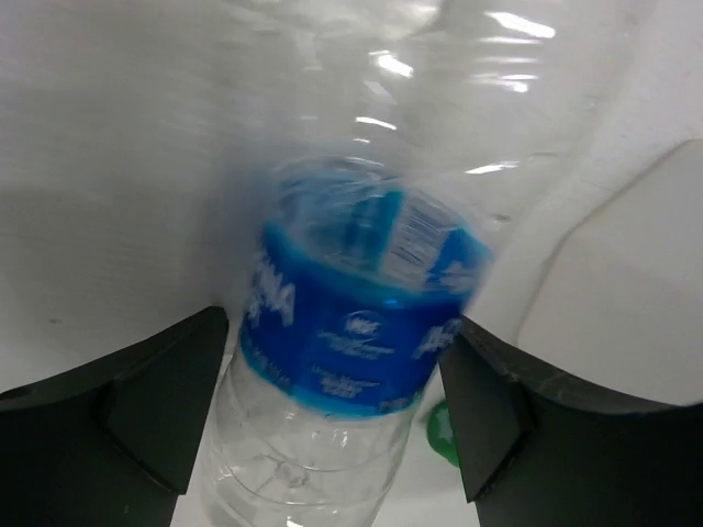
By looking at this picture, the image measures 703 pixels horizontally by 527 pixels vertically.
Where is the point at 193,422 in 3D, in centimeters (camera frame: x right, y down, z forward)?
(-4.2, 4.3, 12.0)

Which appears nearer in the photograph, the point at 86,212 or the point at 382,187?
the point at 86,212

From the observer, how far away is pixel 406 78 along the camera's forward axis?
122 millimetres

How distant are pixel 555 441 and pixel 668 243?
5.25 inches

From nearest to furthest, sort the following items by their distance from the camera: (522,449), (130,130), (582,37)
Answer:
(522,449) → (130,130) → (582,37)

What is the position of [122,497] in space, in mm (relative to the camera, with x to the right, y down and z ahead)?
(-43, 45, 83)

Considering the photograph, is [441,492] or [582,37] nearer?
[582,37]

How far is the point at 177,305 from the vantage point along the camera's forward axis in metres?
0.141

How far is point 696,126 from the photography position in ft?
0.572

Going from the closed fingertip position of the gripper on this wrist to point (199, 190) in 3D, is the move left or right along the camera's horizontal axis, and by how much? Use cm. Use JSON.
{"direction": "left", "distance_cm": 3.5}

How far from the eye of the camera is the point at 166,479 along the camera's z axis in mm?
102

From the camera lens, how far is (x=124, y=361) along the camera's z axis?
3.66 inches

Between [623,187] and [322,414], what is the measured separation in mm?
159

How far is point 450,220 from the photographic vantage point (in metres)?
0.159

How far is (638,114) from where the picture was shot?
0.160m

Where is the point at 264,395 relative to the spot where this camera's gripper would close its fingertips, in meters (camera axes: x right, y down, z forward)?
(-0.017, 0.019, -0.029)

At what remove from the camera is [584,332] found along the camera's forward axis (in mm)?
176

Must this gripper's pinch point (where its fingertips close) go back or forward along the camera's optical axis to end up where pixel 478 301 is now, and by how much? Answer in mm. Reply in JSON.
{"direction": "forward", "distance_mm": 45}

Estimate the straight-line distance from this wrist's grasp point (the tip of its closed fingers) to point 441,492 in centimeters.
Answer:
23.4

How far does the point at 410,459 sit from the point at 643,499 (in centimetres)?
23.3

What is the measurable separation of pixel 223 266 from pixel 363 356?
60mm

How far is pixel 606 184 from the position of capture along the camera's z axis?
177 millimetres

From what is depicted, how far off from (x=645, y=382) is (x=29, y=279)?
201 millimetres

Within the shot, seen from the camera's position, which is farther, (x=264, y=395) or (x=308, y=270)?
(x=264, y=395)

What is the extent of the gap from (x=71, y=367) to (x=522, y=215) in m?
0.172

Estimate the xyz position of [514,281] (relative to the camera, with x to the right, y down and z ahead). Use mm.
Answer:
(77, 6, 194)

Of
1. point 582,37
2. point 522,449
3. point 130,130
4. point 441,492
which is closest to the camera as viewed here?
point 522,449
